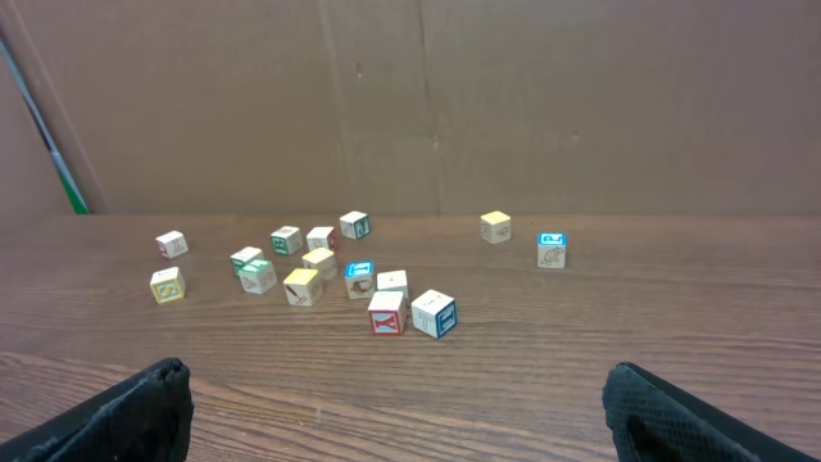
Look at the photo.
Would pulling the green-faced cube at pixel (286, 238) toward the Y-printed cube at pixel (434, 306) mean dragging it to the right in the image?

yes

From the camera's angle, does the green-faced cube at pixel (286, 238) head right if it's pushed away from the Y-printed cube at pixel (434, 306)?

no

